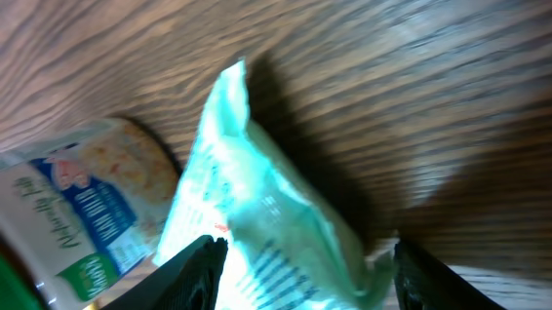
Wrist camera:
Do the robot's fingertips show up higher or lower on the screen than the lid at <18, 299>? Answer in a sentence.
In the photo, the robot's fingertips appear higher than the lid at <18, 299>.
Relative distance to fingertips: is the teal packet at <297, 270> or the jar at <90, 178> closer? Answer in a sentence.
Between the teal packet at <297, 270> and the jar at <90, 178>, my fingertips are closest to the teal packet.
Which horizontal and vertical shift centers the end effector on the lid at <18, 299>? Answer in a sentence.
The alignment correction needed for the lid at <18, 299> in the gripper frame is 3.4 in to the left and 0.4 in down.
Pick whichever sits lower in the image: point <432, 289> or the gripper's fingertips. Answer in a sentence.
Point <432, 289> is lower in the image.
